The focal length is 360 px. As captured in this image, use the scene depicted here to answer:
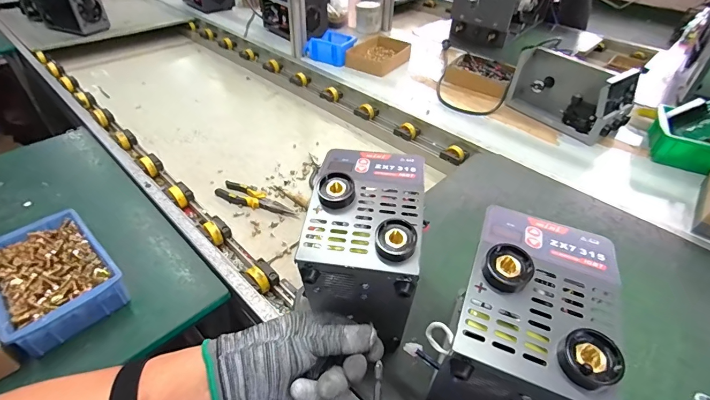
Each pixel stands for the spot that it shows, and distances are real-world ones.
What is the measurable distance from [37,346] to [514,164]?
2.782ft

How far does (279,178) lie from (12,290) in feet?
1.660

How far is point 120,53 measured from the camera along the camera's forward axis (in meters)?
1.383

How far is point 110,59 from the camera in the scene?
134.6 cm

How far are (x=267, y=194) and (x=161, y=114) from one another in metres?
0.546

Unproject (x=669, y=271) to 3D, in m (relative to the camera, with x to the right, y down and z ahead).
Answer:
(0.515, 0.116, 0.597)

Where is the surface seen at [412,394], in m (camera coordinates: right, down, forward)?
(0.070, 0.235, 0.441)

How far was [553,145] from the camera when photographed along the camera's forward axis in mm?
868

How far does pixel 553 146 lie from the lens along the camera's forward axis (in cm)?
86.3

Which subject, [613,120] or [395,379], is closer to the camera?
[395,379]

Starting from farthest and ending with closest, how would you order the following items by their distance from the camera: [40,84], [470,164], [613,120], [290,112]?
[40,84] → [290,112] → [613,120] → [470,164]

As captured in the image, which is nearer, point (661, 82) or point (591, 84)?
point (591, 84)

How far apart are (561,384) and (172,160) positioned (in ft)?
2.945

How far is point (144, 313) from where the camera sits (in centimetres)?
51.3

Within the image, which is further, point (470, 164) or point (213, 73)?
point (213, 73)

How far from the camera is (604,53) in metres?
1.450

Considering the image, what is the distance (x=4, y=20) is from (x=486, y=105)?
1.904 meters

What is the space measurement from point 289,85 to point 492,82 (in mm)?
641

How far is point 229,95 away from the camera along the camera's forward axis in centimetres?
120.4

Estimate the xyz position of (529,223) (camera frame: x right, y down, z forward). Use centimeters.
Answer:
(16.8, 2.2, 35.0)

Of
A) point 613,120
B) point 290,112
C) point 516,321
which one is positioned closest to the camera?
point 516,321

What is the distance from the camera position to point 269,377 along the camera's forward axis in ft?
1.066

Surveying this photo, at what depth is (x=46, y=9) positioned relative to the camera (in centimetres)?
136.8
